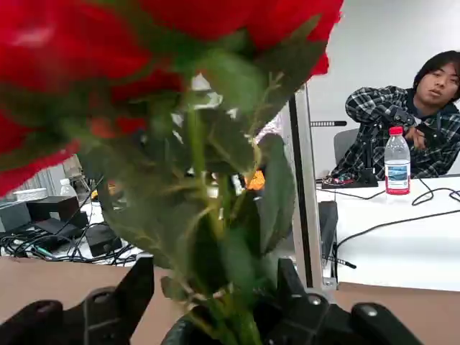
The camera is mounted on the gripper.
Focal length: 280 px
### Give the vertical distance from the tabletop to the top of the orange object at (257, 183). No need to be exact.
Its top is 28cm up.

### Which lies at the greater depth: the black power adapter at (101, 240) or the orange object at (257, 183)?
The farther one is the black power adapter.

